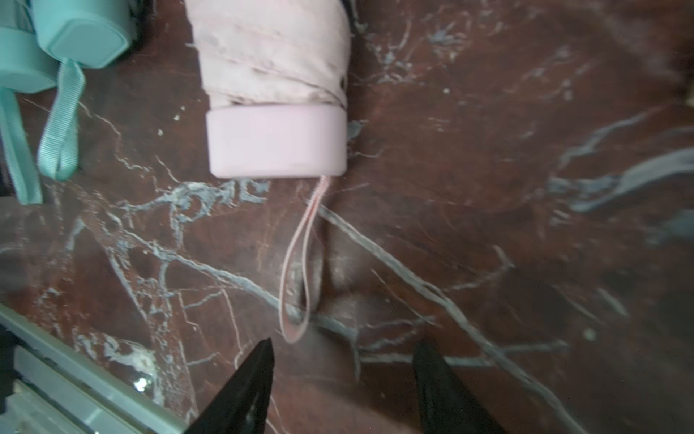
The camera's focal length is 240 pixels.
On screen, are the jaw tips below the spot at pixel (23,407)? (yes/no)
no
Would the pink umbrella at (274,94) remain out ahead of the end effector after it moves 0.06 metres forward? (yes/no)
no
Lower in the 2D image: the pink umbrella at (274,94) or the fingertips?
the fingertips
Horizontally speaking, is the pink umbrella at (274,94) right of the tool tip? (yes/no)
no
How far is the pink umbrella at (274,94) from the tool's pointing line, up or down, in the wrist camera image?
0.085 metres up
